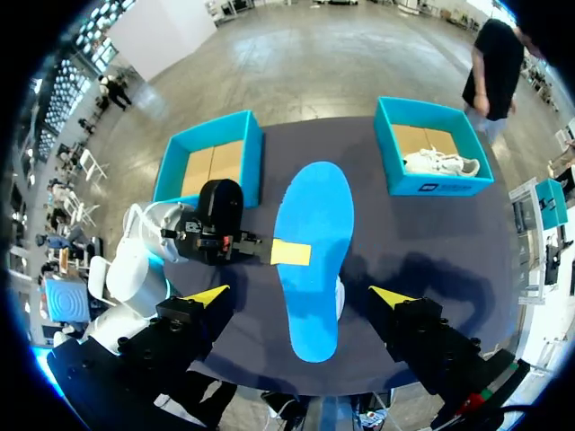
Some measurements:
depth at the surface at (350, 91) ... 64.6 inches
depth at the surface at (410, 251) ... 19.2 inches
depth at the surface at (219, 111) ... 72.9 inches
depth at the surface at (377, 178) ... 21.9 inches
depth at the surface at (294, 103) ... 66.6 inches
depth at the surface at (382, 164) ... 22.2 inches
